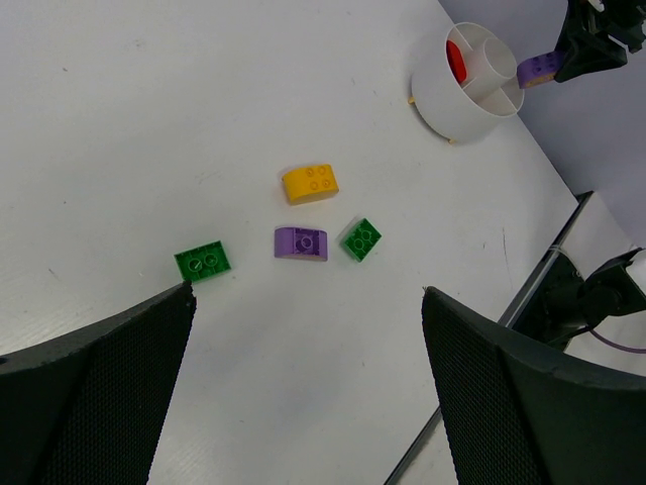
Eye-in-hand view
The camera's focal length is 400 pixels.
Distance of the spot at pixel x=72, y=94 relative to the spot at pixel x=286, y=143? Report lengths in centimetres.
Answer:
Roughly 22.7 centimetres in a straight line.
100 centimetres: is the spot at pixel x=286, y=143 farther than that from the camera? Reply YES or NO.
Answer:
NO
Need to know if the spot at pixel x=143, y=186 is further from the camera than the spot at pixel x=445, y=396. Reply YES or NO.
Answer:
YES
